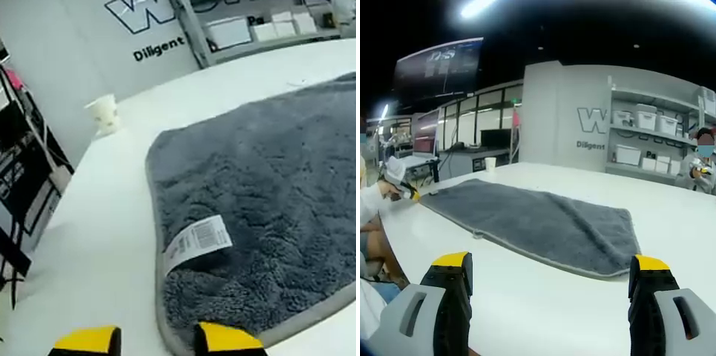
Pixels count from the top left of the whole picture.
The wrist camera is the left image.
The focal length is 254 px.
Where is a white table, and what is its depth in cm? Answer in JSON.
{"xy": [112, 237], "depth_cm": 24.3}
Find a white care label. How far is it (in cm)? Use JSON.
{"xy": [196, 240], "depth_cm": 16.8}
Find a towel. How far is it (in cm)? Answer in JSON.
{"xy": [328, 184], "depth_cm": 16.3}
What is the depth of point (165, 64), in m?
2.27
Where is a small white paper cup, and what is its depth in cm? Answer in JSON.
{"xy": [104, 113], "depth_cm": 53.7}
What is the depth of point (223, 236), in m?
0.16
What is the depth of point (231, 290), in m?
0.14
